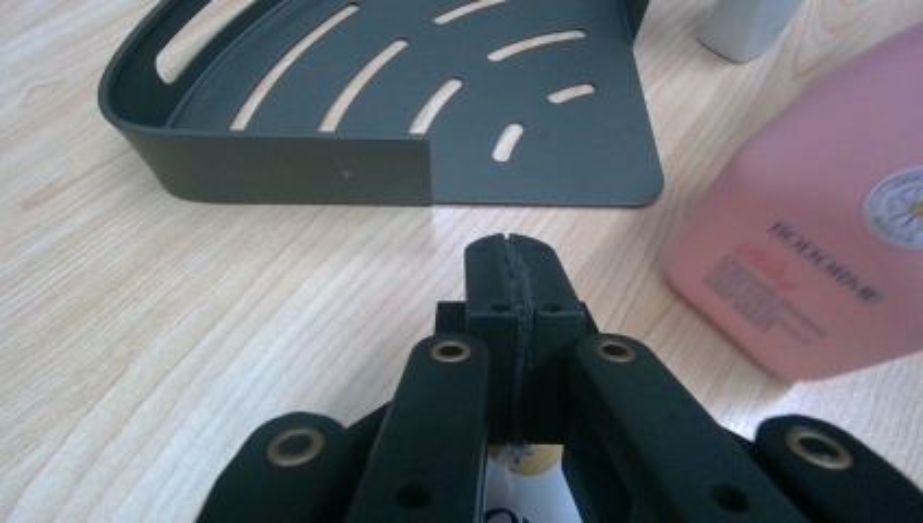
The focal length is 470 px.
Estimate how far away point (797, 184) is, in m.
0.124
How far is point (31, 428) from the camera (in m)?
0.155
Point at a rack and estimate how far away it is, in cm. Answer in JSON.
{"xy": [403, 120], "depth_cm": 22.0}
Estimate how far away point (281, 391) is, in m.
0.162
